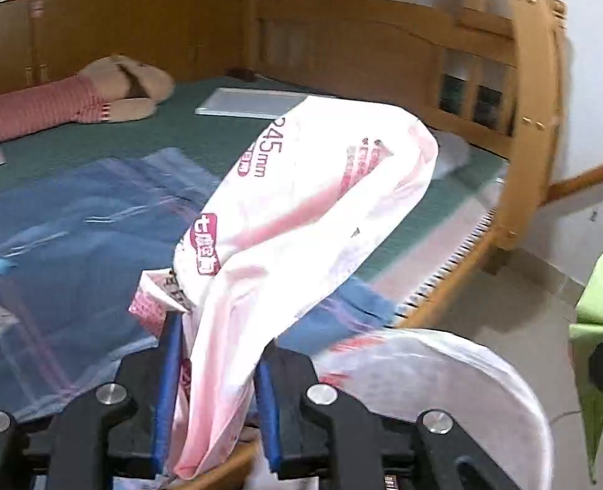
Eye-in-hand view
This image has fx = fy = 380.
**Question:** How far away from the viewer does the spot at pixel [15, 204] sit in centimeters? Number only.
**Answer:** 60.2

**Question:** Give the depth of the spot at pixel [322, 253] relative to the camera. (in centimeters) Number only.
**Answer:** 9.8

**Question:** Please report the distance between the lens and the spot at pixel [499, 153]. (in centimeters) Number only.
**Answer:** 116.1

**Question:** Which object lies further away from the lens, the spot at pixel [25, 415] or the spot at pixel [349, 12]?
**Answer:** spot at pixel [349, 12]

**Question:** Let me know how far beyond the spot at pixel [296, 407] the spot at pixel [148, 221] sits along the viewing direction. (in centimeters) Number only.
**Answer:** 53.3

